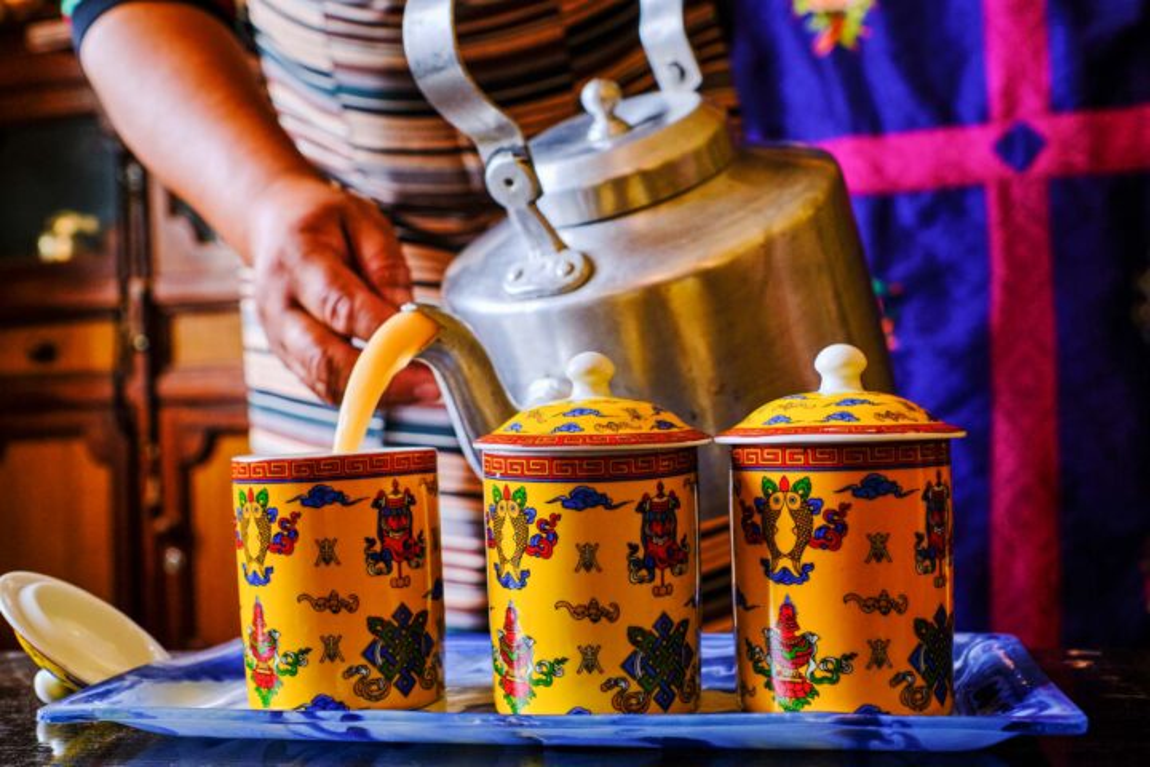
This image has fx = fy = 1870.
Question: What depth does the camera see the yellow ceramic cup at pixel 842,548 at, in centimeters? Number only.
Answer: 64.6

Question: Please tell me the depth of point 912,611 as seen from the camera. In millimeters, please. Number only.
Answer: 649

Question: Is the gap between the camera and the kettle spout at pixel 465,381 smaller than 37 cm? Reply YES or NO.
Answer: NO

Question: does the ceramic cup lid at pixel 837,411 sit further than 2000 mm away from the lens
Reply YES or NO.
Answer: NO

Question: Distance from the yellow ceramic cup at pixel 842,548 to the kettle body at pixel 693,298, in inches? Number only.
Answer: 5.8

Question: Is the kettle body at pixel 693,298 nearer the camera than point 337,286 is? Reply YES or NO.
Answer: YES

